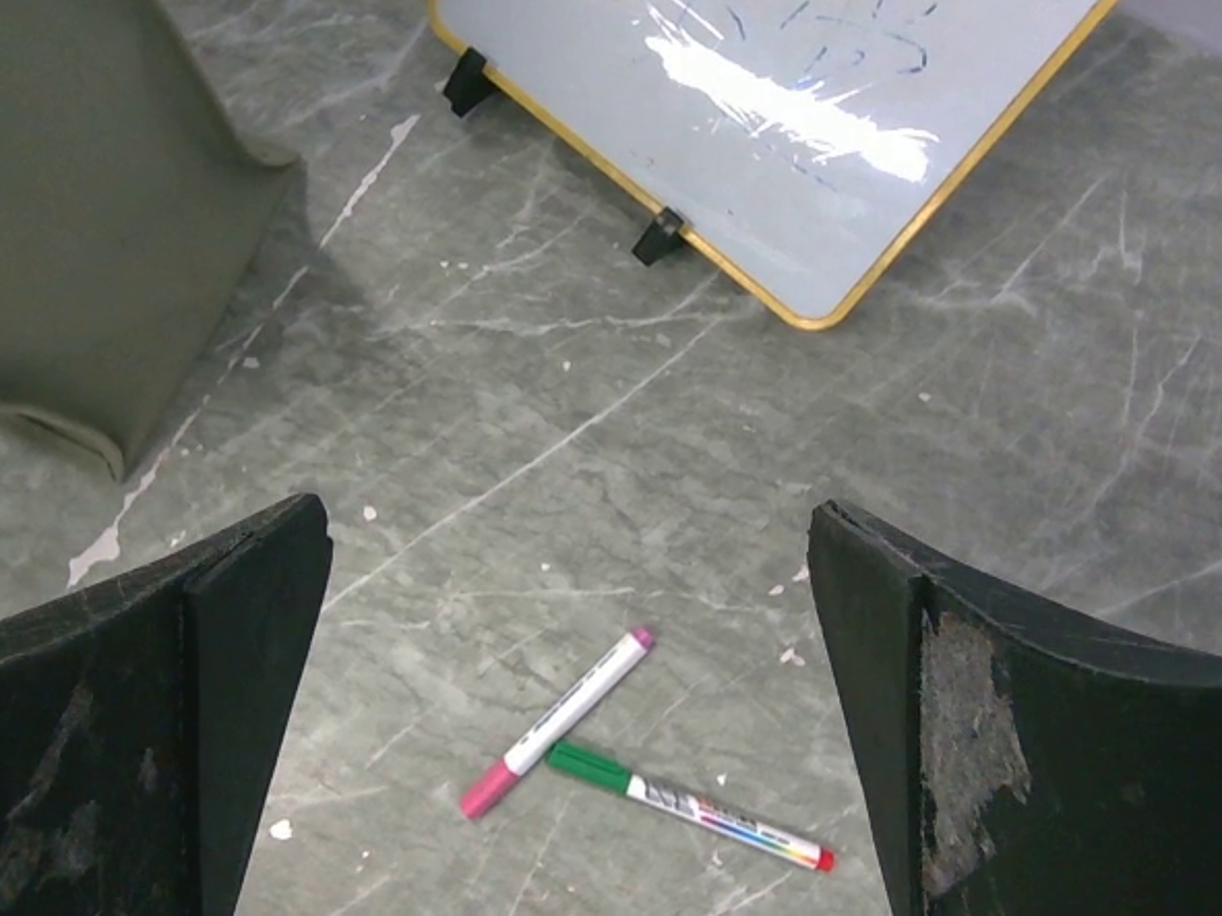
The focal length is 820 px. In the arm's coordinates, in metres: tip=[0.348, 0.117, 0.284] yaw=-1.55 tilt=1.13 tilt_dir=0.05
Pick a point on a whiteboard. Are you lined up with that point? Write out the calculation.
Whiteboard: pixel (786, 83)
Where the gripper would land if lowered straight down: (627, 578)
Gap right in the picture ≈ 0.081 m
Gap up in the picture ≈ 0.232 m
Picture right, in the arm's axes = (cos(yaw), sin(yaw)) = (cos(-1.55), sin(-1.55)) = (0.021, -1.000)
Picture up, in the arm's axes = (-sin(yaw), cos(yaw)) = (1.000, 0.021)
Move = gap right × picture right + gap up × picture up = 0.081 × (0.021, -1.000) + 0.232 × (1.000, 0.021) = (0.234, -0.076) m
Target = tip + move = (0.348, 0.117) + (0.234, -0.076) = (0.582, 0.041) m
Distance to move = √(0.234² + (-0.076)²) = 0.246 m
Lined up (within 0.02 m)? 0.246 ≥ 0.02, so no
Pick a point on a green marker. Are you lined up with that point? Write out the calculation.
Green marker: pixel (567, 759)
Where the gripper would land if lowered straight down: (627, 578)
Gap right in the picture ≈ -0.029 m
Gap up in the picture ≈ -0.086 m
Picture right, in the arm's axes = (cos(yaw), sin(yaw)) = (cos(-1.55), sin(-1.55)) = (0.021, -1.000)
Picture up, in the arm's axes = (-sin(yaw), cos(yaw)) = (1.000, 0.021)
Move = gap right × picture right + gap up × picture up = -0.029 × (0.021, -1.000) + (-0.086) × (1.000, 0.021) = (-0.087, 0.027) m
Target = tip + move = (0.348, 0.117) + (-0.087, 0.027) = (0.261, 0.144) m
Distance to move = √((-0.087)² + 0.027²) = 0.091 m
Lined up (within 0.02 m)? 0.091 ≥ 0.02, so no
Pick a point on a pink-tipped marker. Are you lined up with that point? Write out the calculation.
Pink-tipped marker: pixel (617, 662)
Where the gripper would land if lowered straight down: (627, 578)
Gap right in the picture ≈ -0.005 m
Gap up in the picture ≈ -0.042 m
Picture right, in the arm's axes = (cos(yaw), sin(yaw)) = (cos(-1.55), sin(-1.55)) = (0.021, -1.000)
Picture up, in the arm's axes = (-sin(yaw), cos(yaw)) = (1.000, 0.021)
Move = gap right × picture right + gap up × picture up = -0.005 × (0.021, -1.000) + (-0.042) × (1.000, 0.021) = (-0.042, 0.004) m
Target = tip + move = (0.348, 0.117) + (-0.042, 0.004) = (0.306, 0.121) m
Distance to move = √((-0.042)² + 0.004²) = 0.042 m
Lined up (within 0.02 m)? 0.042 ≥ 0.02, so no
